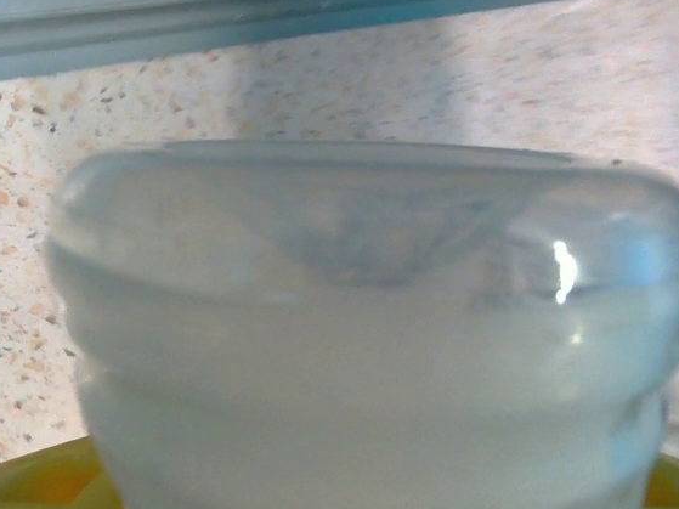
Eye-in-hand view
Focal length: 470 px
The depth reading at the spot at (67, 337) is thirteen centimetres.
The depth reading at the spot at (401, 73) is seventeen centimetres.
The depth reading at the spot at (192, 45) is fourteen centimetres.
